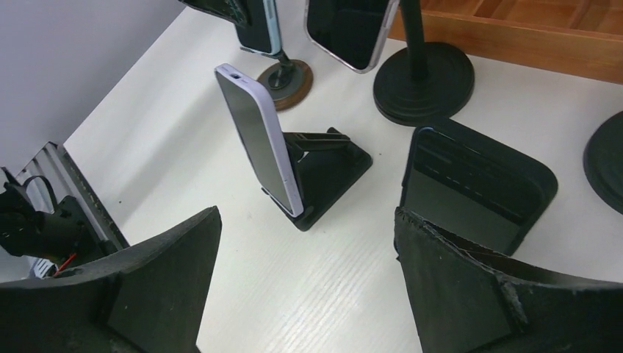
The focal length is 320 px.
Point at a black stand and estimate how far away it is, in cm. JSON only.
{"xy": [477, 184], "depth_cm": 16.7}
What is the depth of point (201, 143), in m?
0.479
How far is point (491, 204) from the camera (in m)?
0.167
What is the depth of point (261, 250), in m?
0.362
